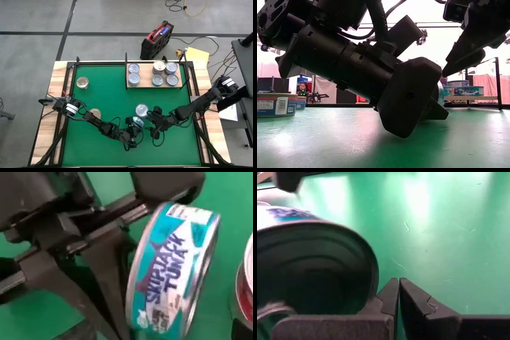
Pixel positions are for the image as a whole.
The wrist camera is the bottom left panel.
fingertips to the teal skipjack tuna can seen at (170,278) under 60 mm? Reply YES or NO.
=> YES
